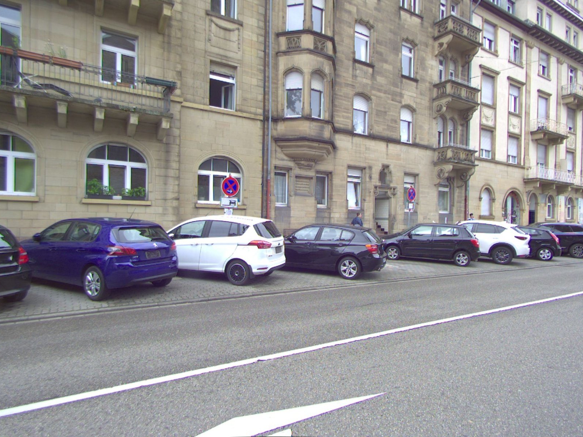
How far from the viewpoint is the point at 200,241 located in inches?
342

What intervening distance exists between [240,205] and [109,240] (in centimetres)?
857

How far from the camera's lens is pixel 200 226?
8755mm

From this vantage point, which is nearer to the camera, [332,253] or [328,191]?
[332,253]

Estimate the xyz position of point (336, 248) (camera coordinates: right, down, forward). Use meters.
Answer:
(1.23, 0.78, 9.82)

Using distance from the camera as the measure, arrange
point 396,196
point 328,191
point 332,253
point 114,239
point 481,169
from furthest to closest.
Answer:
point 481,169, point 396,196, point 328,191, point 332,253, point 114,239

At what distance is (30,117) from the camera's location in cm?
1060

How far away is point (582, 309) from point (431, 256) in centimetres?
849

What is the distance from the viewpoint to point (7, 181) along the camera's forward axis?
10.5 metres

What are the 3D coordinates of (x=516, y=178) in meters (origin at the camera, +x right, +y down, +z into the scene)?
(16.83, -2.82, 27.51)

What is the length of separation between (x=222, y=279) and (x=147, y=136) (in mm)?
6645

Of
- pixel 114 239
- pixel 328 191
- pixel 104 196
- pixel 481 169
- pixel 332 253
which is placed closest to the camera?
pixel 114 239

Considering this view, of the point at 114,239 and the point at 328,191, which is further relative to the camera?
the point at 328,191

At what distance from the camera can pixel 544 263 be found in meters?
14.9

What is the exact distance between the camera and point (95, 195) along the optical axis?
11.6 meters

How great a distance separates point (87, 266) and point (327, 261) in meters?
6.00

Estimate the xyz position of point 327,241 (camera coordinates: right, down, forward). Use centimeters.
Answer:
(100, 63, 1001)

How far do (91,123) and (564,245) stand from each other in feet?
72.5

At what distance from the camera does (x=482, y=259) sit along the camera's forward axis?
48.6ft

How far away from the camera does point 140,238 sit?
681cm

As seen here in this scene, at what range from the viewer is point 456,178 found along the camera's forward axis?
23040mm

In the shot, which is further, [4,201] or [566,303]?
[4,201]

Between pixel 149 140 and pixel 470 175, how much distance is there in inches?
806
